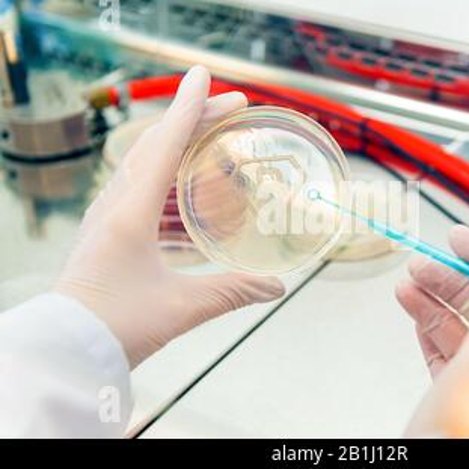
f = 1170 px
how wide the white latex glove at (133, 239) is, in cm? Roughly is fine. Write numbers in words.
Eleven centimetres.
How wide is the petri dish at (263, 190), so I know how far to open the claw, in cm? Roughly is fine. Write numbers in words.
Nine centimetres.
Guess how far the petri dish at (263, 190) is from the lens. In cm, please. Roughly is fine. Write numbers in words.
Sixty-one centimetres.
